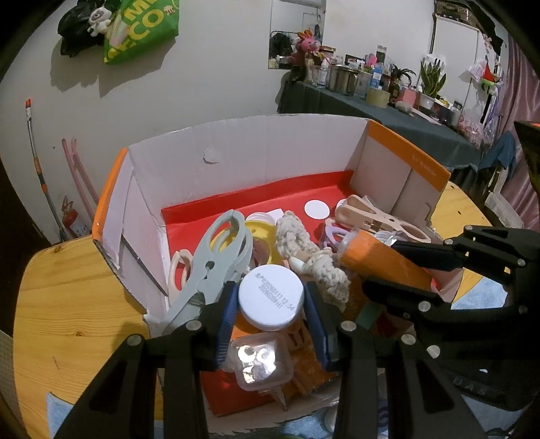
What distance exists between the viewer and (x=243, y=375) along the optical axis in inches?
3.87

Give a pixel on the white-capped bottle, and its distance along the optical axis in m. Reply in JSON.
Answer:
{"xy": [270, 296], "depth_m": 0.112}

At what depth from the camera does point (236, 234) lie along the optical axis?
0.492ft

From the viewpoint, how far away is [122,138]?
75.7 centimetres

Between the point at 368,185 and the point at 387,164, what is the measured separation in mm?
47

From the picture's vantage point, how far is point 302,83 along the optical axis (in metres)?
0.751

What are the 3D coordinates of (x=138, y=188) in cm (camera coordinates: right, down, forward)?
(-12.4, -4.3, 16.2)

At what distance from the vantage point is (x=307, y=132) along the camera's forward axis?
0.670 ft

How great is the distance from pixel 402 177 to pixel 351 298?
0.524 feet

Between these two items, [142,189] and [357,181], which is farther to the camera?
[357,181]

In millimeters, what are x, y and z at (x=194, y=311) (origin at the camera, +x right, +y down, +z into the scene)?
(-49, 50, 121)

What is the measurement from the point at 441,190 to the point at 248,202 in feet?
0.705

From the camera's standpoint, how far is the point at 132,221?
0.427 ft

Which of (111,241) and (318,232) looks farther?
(318,232)

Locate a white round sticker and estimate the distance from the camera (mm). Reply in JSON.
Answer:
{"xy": [316, 209], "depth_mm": 249}

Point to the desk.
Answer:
[68, 304]

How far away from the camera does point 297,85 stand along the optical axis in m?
0.765

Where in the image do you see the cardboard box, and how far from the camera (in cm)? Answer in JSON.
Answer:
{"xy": [253, 162], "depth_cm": 20.7}

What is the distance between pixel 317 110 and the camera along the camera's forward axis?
70.2 cm

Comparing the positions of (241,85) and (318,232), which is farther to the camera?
(241,85)

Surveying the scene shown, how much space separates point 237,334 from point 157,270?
3.83 inches
